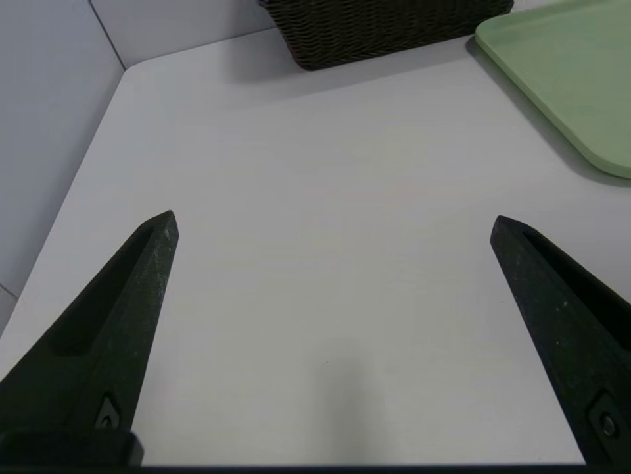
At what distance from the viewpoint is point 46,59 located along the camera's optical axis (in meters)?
0.43

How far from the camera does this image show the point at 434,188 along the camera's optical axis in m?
0.31

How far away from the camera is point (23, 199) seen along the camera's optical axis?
0.36 m

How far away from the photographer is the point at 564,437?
18.7cm

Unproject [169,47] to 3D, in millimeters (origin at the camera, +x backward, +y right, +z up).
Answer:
(-591, -207, 268)

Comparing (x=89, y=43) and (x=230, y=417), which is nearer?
(x=230, y=417)

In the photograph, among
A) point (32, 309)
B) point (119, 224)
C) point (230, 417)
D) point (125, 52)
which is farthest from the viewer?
point (125, 52)

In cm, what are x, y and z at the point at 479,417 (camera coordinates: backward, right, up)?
(-19.9, 7.7, -8.4)

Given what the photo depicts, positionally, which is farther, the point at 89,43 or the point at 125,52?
the point at 125,52

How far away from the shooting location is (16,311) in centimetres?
30.6

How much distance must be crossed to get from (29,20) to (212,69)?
19.7cm

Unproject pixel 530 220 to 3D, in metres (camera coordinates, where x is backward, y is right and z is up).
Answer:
(-0.273, 0.136, 0.011)

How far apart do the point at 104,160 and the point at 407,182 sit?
0.31 m

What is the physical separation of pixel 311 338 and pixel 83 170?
32.1 centimetres

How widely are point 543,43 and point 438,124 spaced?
0.16 metres

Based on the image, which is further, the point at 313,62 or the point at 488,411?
the point at 313,62

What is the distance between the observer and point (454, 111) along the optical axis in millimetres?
370

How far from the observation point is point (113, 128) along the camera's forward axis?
0.47 m

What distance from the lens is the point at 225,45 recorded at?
1.898ft

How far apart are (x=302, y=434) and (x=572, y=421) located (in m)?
0.15

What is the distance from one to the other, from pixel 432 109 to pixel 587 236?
0.17m

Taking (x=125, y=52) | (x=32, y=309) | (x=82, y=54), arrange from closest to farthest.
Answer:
(x=32, y=309), (x=82, y=54), (x=125, y=52)

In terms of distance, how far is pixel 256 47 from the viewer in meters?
0.55
